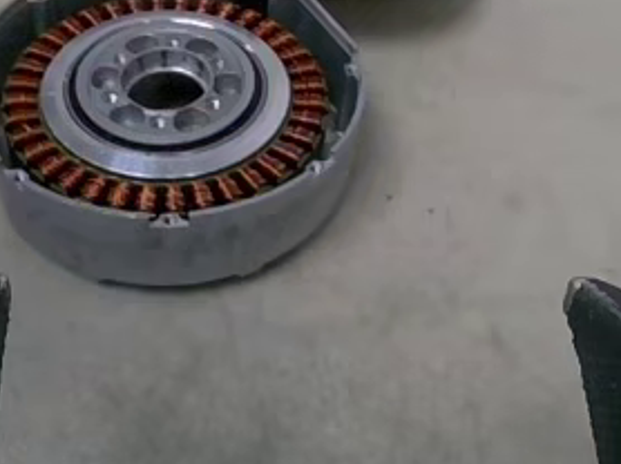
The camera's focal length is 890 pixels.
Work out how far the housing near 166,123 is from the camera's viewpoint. 7.2 in
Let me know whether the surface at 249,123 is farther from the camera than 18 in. nope
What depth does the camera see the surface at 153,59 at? 7.8 in
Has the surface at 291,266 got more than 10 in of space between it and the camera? nope
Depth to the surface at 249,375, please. 6.7 in
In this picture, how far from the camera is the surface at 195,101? 7.4 in
